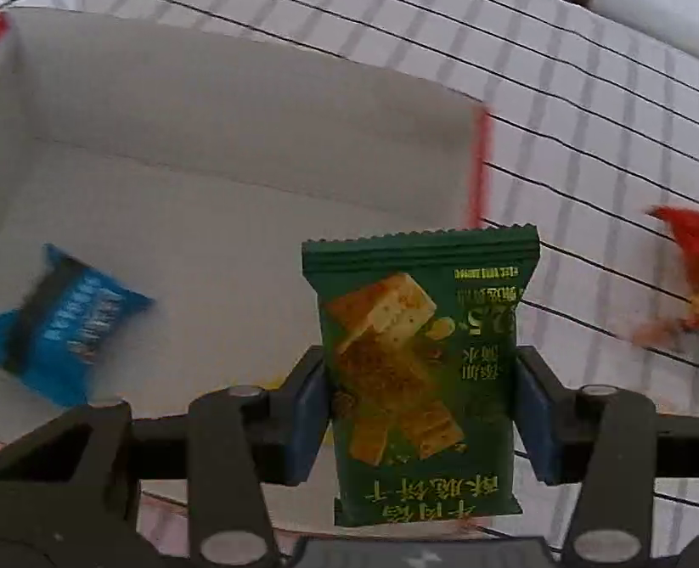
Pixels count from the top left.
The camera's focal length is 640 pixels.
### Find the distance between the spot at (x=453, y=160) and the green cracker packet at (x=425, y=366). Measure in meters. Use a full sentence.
From the spot at (x=453, y=160) to the green cracker packet at (x=425, y=366) it is 0.217 m.

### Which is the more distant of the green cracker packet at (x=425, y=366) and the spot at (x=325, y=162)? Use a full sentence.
In terms of distance to the camera, between the green cracker packet at (x=425, y=366) and the spot at (x=325, y=162) the larger belongs to the spot at (x=325, y=162).

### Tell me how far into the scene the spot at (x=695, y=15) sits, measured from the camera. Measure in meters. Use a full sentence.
In this image, the depth of the spot at (x=695, y=15) is roughly 1.041 m.

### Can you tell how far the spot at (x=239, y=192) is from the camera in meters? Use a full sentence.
The spot at (x=239, y=192) appears at a camera distance of 0.382 m.

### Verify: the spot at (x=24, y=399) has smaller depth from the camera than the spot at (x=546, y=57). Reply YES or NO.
YES

